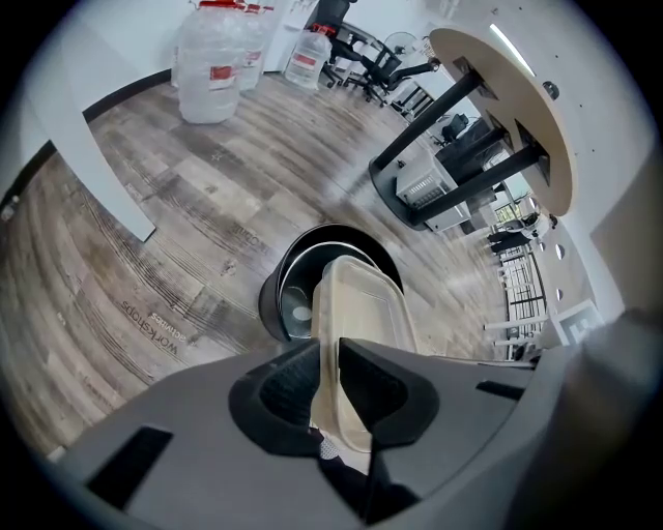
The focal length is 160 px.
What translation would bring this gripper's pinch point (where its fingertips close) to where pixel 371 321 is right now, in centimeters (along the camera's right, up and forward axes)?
(3.3, -0.7, 4.5)

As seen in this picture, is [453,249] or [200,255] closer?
[200,255]

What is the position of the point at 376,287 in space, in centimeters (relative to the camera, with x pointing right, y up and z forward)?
(5.1, -2.8, 17.7)

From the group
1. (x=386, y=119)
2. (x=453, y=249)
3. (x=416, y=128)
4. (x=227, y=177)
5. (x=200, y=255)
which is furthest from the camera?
(x=386, y=119)

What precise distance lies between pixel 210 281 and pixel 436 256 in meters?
1.193

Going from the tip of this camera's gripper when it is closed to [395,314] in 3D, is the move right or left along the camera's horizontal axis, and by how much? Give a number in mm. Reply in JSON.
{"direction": "right", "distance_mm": 67}

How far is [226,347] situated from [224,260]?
0.747ft

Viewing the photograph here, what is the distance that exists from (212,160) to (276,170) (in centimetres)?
23.9

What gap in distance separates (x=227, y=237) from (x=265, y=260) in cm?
13.0

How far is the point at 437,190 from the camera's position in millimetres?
728

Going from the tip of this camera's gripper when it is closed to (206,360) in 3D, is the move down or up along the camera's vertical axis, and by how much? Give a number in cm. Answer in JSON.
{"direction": "down", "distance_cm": 18.7}

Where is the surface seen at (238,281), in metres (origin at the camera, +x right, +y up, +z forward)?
(-0.249, -0.048, 0.388)

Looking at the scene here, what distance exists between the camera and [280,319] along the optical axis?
0.169 m

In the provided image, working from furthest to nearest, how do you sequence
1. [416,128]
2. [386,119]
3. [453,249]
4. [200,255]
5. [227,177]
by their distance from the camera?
[386,119] → [453,249] → [416,128] → [227,177] → [200,255]

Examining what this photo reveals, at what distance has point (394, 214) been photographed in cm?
82.7

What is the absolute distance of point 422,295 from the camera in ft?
2.458

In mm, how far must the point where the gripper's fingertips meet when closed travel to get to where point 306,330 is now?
332

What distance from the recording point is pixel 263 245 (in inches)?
17.57

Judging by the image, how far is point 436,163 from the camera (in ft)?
2.344

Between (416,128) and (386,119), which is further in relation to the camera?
(386,119)

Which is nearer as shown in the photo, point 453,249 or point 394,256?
point 394,256

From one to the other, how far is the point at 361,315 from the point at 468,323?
1441mm

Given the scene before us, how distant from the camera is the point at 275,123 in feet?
2.033

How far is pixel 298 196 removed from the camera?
0.557 metres

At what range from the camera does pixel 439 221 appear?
90.0 centimetres

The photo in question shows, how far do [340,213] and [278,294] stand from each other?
521 mm

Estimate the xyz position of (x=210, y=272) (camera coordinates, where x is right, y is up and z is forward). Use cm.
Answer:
(-31.8, -2.6, 35.7)
